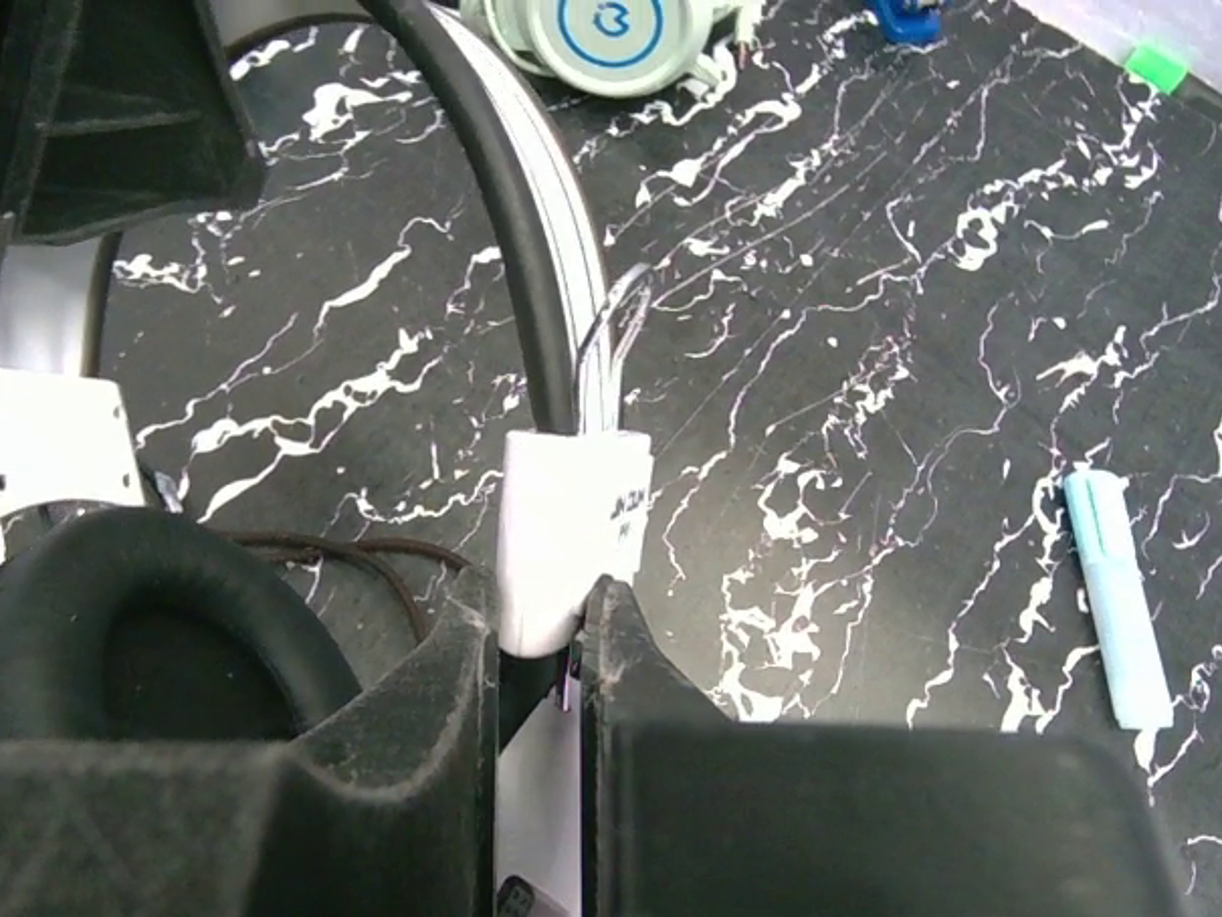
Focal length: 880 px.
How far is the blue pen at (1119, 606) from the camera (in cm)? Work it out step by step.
True size ≈ 11.5 cm
Edge pixels: (1090, 470), (1145, 727)
Apparent size = √((1145 − 1090)² + (727 − 470)²) = 263 px
Depth = focal length × true size ÷ apparent size = 880 × 11.5 ÷ 263 = 38.5 cm
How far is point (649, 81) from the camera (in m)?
0.45
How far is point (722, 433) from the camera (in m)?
0.41
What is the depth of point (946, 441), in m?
0.42
